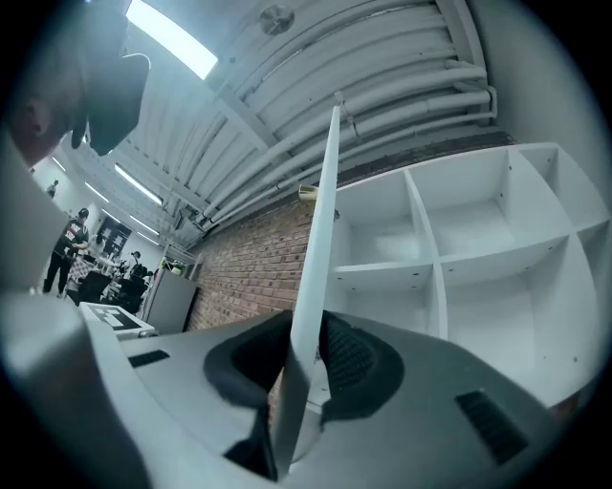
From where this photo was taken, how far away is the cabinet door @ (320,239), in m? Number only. 0.106
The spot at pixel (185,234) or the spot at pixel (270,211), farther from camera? spot at pixel (185,234)
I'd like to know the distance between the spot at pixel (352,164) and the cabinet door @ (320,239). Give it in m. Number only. 1.198
